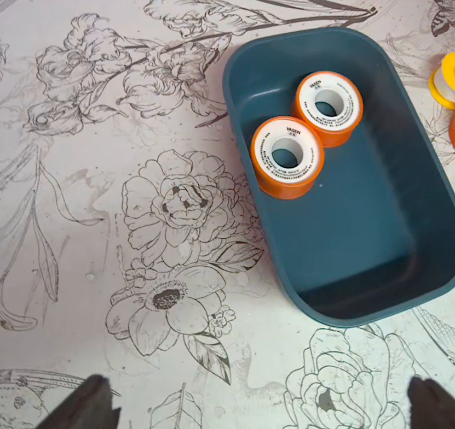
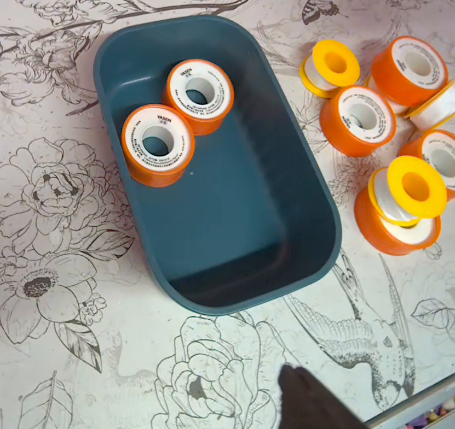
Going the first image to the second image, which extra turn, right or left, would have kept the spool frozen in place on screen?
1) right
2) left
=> 2
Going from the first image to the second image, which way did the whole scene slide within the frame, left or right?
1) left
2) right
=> 1
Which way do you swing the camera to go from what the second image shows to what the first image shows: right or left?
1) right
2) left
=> 2
